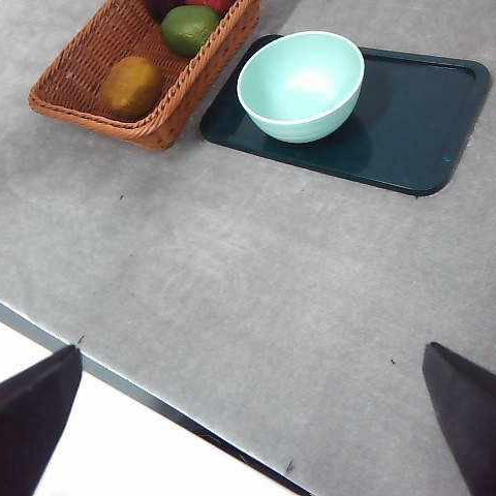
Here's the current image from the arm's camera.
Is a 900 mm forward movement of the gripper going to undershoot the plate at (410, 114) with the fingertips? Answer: no
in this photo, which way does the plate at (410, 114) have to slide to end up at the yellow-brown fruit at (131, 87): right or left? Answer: left
